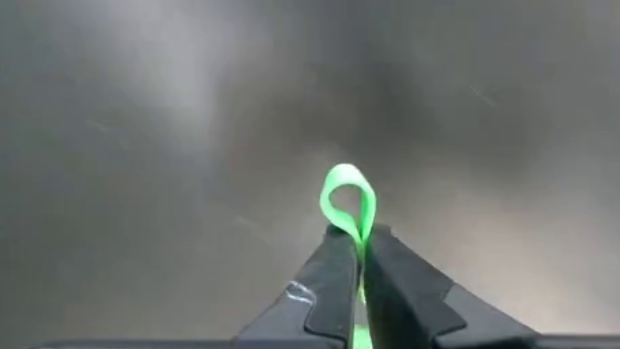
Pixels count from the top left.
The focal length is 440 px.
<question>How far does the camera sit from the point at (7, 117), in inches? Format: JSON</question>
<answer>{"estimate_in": 6.9}</answer>
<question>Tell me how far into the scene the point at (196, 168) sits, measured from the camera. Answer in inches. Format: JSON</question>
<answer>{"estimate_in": 6.7}</answer>
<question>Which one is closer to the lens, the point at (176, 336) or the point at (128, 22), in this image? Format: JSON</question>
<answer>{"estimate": "point at (128, 22)"}</answer>
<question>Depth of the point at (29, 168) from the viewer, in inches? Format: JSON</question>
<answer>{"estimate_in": 7.1}</answer>
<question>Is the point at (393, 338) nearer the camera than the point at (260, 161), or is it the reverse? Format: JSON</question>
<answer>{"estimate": "point at (393, 338)"}</answer>
